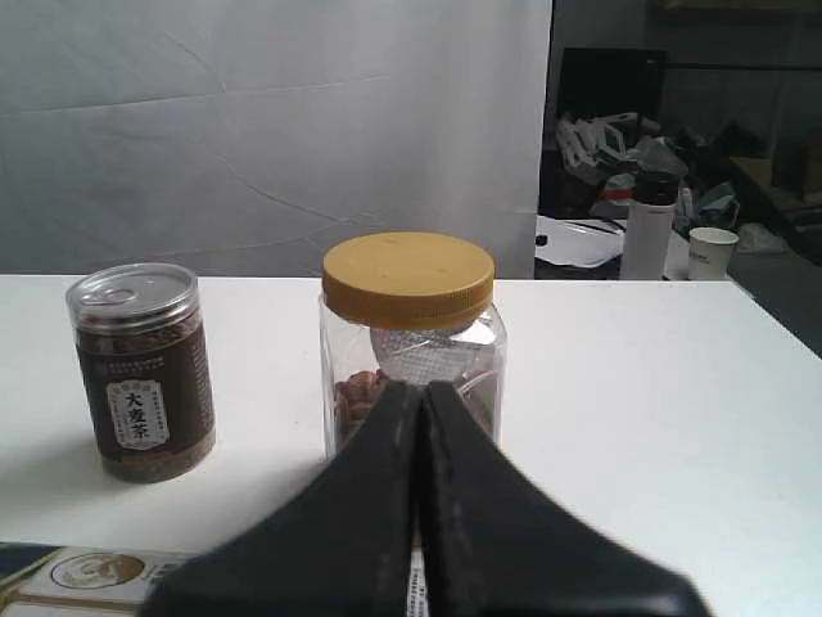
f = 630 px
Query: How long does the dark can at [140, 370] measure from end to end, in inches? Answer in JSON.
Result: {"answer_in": 5.7}
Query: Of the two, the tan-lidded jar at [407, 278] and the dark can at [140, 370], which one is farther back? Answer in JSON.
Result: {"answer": "dark can"}
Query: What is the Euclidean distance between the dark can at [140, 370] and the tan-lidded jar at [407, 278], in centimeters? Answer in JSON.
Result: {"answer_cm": 18.2}
